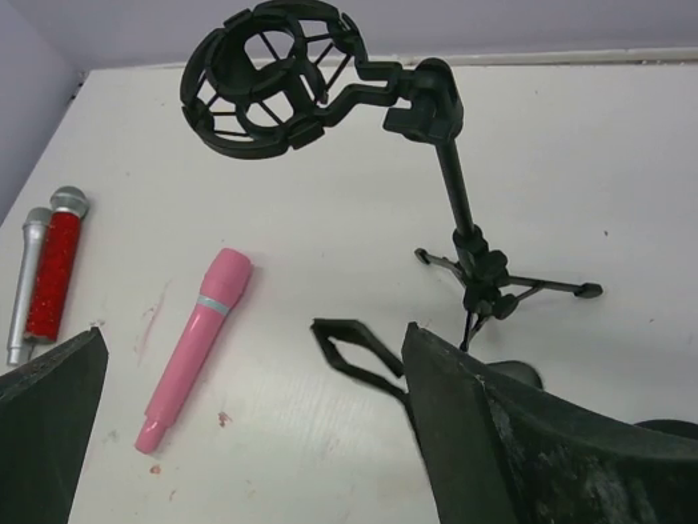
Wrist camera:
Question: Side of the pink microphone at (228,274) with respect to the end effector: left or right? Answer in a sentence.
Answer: To bring the tool in line with the pink microphone at (228,274), nudge it left.

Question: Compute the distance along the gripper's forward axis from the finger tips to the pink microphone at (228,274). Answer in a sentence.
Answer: Along the gripper's pointing direction, the pink microphone at (228,274) lies ahead of the fingertips by 0.287 m.

